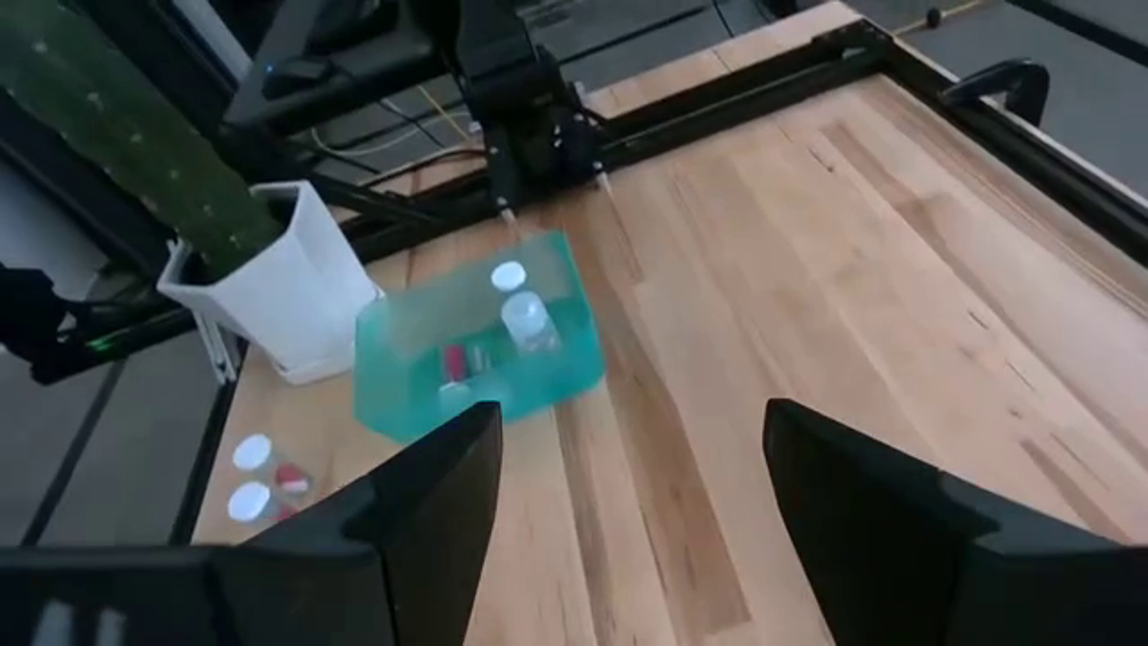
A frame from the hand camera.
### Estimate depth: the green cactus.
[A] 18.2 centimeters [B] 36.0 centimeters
[B] 36.0 centimeters

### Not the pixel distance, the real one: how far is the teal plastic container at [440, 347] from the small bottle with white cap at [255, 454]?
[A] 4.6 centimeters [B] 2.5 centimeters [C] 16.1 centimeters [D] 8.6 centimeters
[C] 16.1 centimeters

